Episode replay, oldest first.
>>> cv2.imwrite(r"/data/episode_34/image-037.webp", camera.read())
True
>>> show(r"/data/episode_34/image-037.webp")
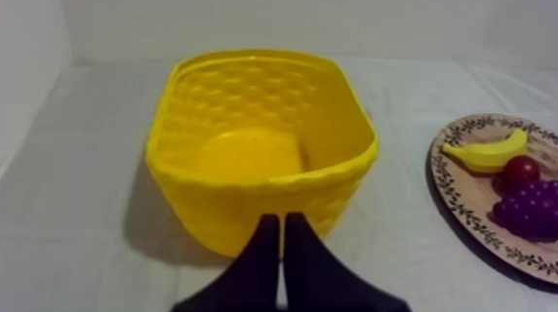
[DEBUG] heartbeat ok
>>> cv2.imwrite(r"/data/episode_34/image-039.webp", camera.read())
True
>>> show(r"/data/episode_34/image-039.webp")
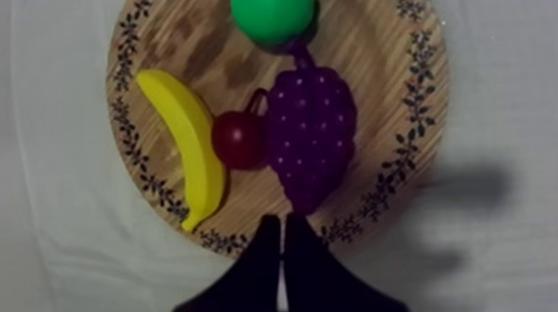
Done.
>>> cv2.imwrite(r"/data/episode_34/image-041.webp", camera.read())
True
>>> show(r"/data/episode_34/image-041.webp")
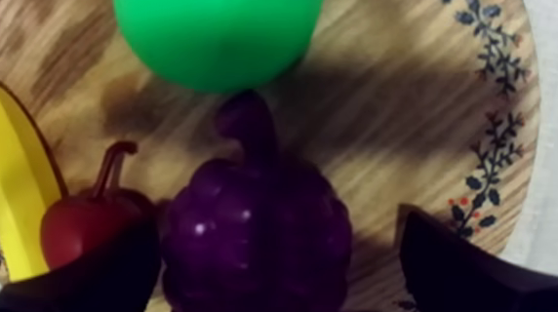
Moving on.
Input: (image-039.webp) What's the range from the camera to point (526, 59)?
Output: 25.1 cm
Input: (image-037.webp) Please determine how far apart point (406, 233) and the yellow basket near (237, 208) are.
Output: 19.6 cm
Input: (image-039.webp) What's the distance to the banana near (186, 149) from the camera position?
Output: 31.9 cm
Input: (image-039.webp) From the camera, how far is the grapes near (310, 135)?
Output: 26.7 cm
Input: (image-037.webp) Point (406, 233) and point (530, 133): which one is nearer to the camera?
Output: point (406, 233)
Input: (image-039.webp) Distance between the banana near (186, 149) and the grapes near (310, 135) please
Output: 11.4 cm
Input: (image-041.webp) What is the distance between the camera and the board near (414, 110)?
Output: 14.1 cm
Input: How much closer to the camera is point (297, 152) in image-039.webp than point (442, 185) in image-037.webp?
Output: 14.1 cm
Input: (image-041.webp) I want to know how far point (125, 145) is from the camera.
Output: 15.9 cm
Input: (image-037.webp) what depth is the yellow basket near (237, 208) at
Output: 27.5 cm
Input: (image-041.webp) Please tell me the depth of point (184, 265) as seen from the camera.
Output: 11.5 cm
